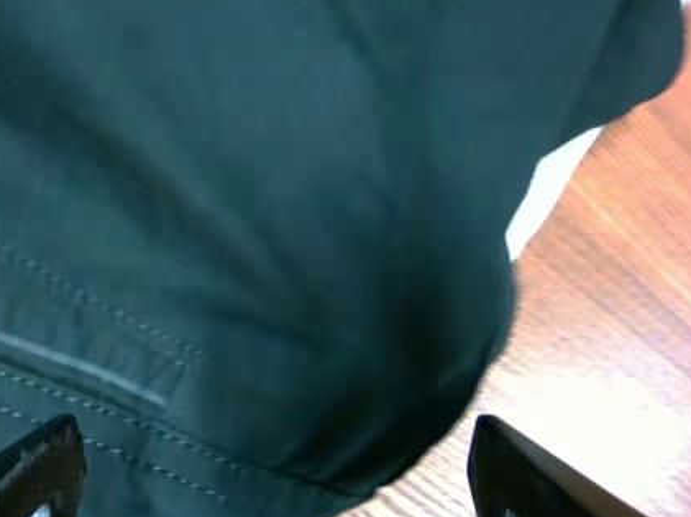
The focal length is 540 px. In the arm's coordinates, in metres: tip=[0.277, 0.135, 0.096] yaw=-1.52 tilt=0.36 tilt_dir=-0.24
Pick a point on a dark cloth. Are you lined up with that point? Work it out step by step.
Dark cloth: pixel (169, 163)
Going straight down, the gripper lands at: (249, 312)
Offset right in the picture ≈ -0.028 m
Offset up in the picture ≈ 0.055 m
Picture right, in the arm's axes = (cos(yaw), sin(yaw)) = (cos(-1.52), sin(-1.52)) = (0.051, -0.999)
Picture up, in the arm's axes = (-sin(yaw), cos(yaw)) = (0.999, 0.051)
Move = offset right * picture right + offset up * picture up = -0.028 * (0.051, -0.999) + 0.055 * (0.999, 0.051) = (0.054, 0.031) m
Goal = tip + move = (0.277, 0.135) + (0.054, 0.031) = (0.331, 0.166) m
Length of the move = sqrt(0.054^2 + 0.031^2) = 0.062 m
Lined up (within 0.02 m)? 0.062 >= 0.02, so no
